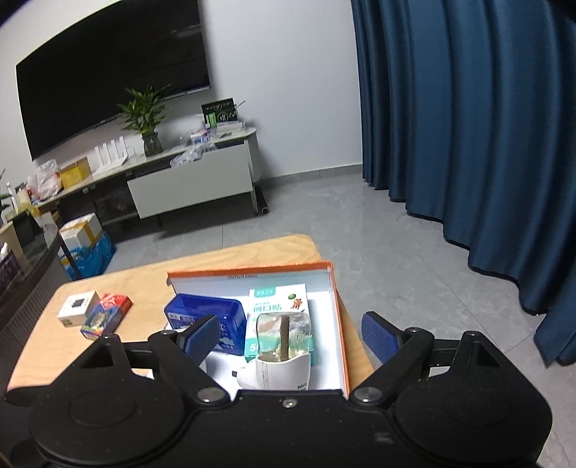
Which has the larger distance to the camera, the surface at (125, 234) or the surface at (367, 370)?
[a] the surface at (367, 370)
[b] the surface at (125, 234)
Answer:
[b] the surface at (125, 234)
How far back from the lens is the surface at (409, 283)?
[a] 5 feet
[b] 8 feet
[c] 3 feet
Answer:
[c] 3 feet
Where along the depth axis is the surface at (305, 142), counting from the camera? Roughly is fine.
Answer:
5 feet
